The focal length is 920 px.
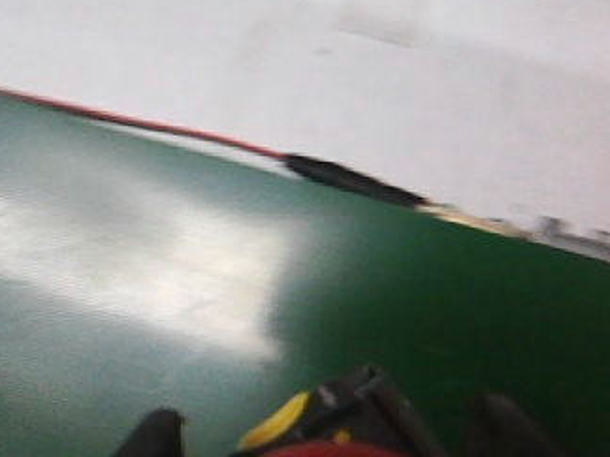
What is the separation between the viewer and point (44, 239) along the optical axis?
10.05 inches

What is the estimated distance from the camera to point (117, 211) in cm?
25.5

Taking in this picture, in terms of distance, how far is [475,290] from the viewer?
24.7 centimetres

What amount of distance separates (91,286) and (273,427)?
0.141 metres

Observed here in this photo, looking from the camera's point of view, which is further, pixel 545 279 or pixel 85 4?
pixel 85 4

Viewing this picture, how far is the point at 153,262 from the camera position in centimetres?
25.3

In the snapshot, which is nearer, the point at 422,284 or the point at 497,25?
the point at 422,284

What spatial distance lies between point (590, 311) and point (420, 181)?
9.0 centimetres

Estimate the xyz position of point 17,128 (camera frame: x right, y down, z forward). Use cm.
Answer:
(-7.9, -2.8, 25.8)

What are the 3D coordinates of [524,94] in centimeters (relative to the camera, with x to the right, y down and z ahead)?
(7.7, -4.7, 32.0)

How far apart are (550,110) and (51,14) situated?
7.03 inches

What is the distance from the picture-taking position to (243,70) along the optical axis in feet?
1.065

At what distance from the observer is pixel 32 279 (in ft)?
0.835

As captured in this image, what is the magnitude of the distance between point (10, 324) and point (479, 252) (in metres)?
0.129

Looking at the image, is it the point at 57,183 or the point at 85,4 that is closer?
the point at 57,183

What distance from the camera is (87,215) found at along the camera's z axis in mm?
255

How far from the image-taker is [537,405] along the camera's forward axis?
244 mm

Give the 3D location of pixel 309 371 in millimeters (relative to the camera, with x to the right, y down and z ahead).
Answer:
(1, 39, 249)

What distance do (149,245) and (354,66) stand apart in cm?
11.1

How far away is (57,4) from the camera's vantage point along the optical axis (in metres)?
0.330

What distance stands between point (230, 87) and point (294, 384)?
0.121 meters
